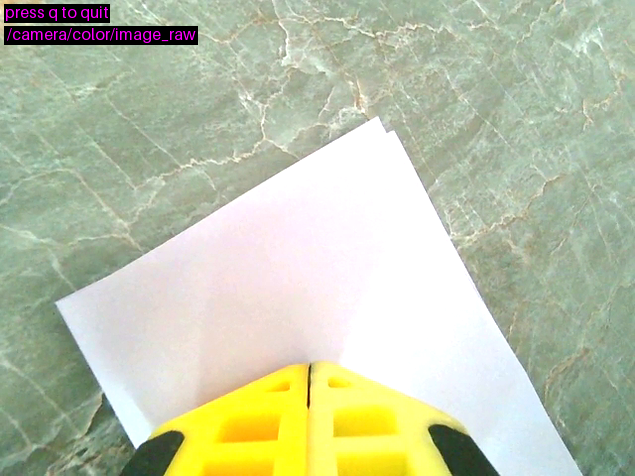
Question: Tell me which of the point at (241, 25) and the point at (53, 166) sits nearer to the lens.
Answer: point at (53, 166)

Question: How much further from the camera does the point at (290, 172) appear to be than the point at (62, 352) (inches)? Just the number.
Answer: 1.0

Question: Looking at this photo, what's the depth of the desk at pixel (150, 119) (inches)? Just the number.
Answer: 3.5

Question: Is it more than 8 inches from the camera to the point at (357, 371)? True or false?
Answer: false

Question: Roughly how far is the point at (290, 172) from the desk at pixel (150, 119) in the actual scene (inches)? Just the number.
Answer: 1.4

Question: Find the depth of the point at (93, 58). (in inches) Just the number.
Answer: 3.4

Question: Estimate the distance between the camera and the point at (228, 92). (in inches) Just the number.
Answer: 3.8

